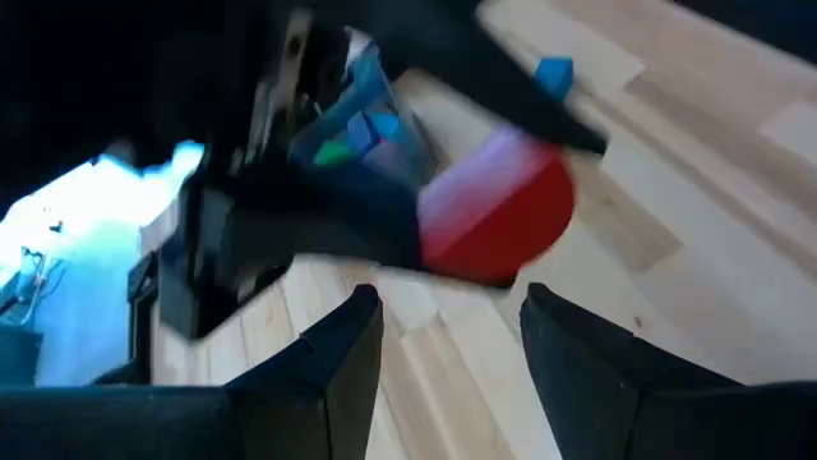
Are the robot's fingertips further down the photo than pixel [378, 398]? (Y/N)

N

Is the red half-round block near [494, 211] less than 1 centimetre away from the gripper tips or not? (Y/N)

N

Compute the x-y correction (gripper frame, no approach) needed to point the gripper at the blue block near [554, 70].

right 11.5 centimetres, then up 6.7 centimetres

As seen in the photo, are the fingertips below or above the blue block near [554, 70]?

below

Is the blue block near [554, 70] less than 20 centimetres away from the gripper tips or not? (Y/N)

N

